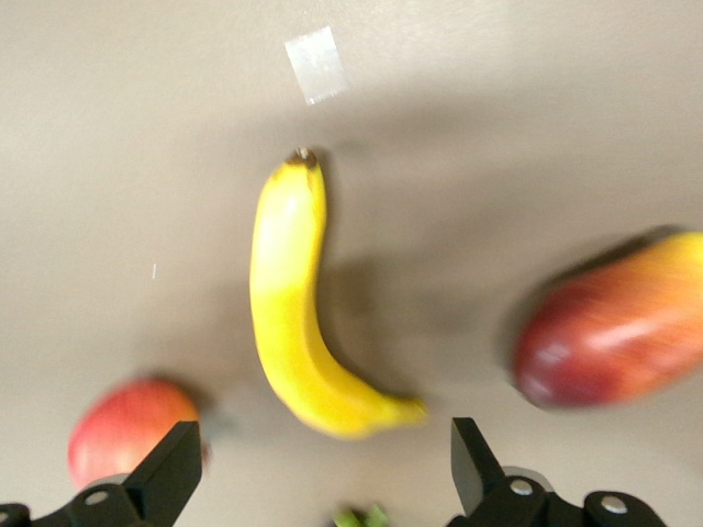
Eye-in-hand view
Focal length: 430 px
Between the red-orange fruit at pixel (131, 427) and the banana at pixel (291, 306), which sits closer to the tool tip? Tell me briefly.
closer: the banana

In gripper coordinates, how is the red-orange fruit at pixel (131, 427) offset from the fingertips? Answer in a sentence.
The gripper should go 13.1 cm to the left, 4.7 cm down and 9.7 cm forward.

